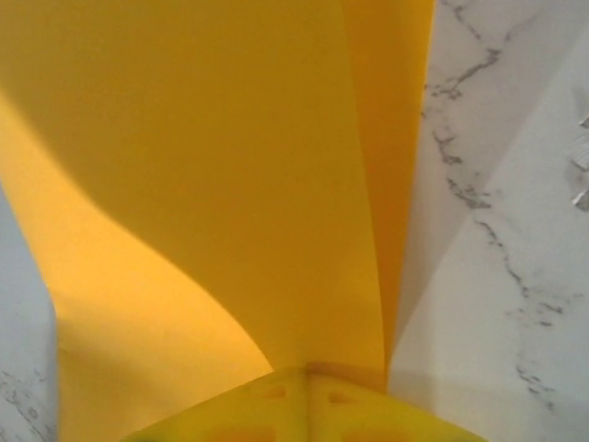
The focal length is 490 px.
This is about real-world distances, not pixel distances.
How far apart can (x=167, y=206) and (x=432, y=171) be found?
50mm

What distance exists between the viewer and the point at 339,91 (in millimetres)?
66

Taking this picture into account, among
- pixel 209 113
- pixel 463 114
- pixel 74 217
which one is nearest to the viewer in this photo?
pixel 463 114

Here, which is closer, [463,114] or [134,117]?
[463,114]

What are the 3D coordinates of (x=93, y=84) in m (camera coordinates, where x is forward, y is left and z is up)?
(0.093, 0.038, 0.026)

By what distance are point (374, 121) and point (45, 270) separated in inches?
3.68

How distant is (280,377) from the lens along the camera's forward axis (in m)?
0.086

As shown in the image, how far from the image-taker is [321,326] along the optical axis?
7.8 cm

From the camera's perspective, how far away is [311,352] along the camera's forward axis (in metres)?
0.081

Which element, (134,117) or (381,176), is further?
(134,117)

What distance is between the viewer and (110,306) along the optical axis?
108 millimetres

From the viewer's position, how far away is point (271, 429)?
0.070 m

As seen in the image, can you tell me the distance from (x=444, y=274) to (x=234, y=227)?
3.6 cm

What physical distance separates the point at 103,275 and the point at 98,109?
0.117ft

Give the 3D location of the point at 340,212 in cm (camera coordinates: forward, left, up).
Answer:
(7.1, -0.7, 0.1)

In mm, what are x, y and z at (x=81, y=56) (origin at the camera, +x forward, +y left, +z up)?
(93, 41, 31)

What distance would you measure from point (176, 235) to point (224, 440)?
0.037 m

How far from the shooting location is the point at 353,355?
0.076m

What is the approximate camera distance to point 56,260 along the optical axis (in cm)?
11.5

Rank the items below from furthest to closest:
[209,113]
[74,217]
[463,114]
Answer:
[74,217]
[209,113]
[463,114]

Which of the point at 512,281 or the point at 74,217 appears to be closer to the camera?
the point at 512,281

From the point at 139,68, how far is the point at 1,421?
132 mm

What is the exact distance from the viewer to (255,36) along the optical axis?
0.071 metres
